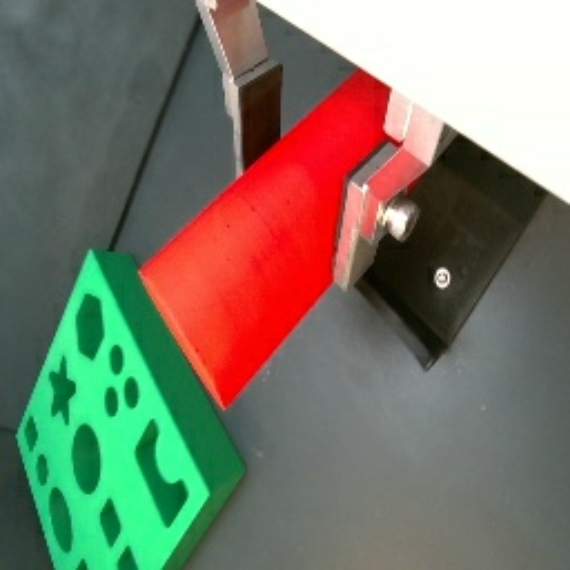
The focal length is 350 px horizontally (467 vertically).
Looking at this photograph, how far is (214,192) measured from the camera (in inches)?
13.47

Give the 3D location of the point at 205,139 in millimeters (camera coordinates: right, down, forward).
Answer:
(-73, -112, 351)

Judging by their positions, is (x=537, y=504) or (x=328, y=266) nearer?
(x=328, y=266)

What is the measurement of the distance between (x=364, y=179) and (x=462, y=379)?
0.159 metres

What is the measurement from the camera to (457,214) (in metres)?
0.225

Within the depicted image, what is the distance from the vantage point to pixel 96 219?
40.2 centimetres

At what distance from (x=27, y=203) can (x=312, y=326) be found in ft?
1.103

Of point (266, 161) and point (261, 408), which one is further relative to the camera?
point (261, 408)

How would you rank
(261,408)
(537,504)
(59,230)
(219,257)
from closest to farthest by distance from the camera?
(219,257) < (537,504) < (261,408) < (59,230)

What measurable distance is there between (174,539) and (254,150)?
252 mm

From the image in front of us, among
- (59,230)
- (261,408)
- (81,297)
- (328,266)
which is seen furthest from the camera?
(59,230)

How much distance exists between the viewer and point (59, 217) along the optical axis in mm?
395

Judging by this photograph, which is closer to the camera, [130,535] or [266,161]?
[266,161]

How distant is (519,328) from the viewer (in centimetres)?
21.1

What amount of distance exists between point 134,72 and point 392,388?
33.8 centimetres

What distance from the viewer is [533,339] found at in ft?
0.681

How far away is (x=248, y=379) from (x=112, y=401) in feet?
0.876

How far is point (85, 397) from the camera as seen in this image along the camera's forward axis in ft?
1.176

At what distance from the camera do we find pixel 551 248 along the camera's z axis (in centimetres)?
20.4

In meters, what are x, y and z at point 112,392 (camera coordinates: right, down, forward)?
(-0.166, 0.079, 0.346)

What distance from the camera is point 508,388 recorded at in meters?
0.213

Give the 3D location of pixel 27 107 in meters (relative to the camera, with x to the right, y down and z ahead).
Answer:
(-0.257, -0.138, 0.354)

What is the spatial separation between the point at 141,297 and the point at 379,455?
0.857 ft
